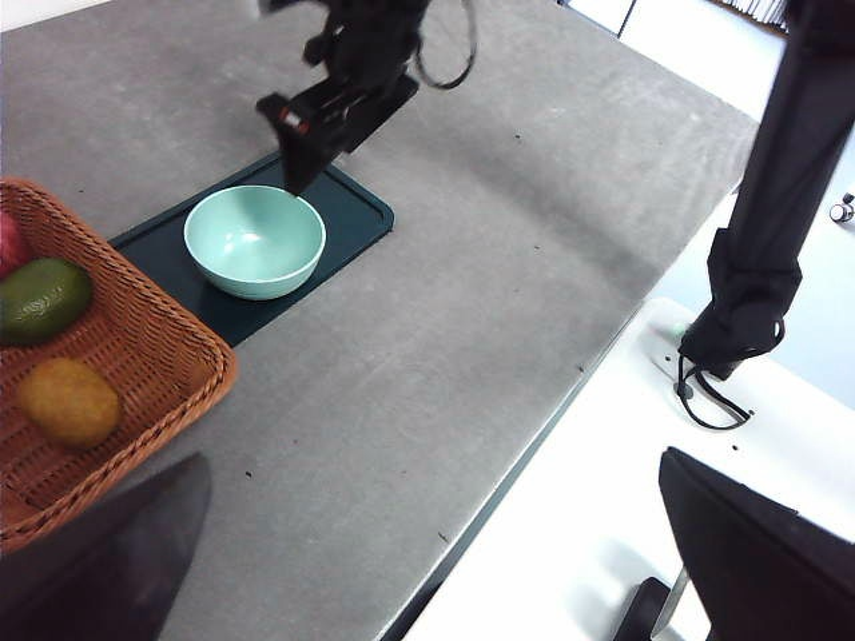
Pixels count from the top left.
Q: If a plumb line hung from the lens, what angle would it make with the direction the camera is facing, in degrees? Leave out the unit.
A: 38
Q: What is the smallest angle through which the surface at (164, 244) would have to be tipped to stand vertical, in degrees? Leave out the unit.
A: 88
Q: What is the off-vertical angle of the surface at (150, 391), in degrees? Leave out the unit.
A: 87
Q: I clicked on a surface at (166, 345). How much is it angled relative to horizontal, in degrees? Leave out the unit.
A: 67
